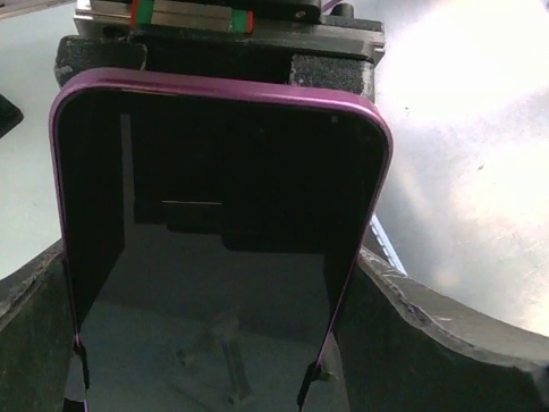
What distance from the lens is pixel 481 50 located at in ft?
2.020

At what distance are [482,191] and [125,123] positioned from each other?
0.492m

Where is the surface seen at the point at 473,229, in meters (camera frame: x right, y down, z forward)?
(0.192, 0.023, 0.501)

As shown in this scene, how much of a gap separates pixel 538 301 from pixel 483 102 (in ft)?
0.752

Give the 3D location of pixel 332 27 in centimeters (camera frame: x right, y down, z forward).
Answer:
(1.5, -4.6, 12.7)

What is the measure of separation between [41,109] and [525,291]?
525 millimetres

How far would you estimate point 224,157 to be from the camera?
0.099 metres

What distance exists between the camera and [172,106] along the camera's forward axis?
0.092 meters

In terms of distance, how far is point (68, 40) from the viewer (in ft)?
0.362

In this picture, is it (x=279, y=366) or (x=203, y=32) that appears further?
(x=279, y=366)

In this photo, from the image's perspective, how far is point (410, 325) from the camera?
9.1cm

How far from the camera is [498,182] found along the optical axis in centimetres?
53.0

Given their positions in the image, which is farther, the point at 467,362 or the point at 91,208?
the point at 91,208

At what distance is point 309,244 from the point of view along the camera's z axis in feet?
0.377

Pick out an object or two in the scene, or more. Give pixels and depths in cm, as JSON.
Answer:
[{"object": "phone", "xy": [224, 253], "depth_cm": 11.5}]

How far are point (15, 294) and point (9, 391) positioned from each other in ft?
0.061

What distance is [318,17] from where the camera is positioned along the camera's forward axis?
0.124 metres

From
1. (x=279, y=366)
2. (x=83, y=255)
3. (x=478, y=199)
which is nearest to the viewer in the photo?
(x=83, y=255)
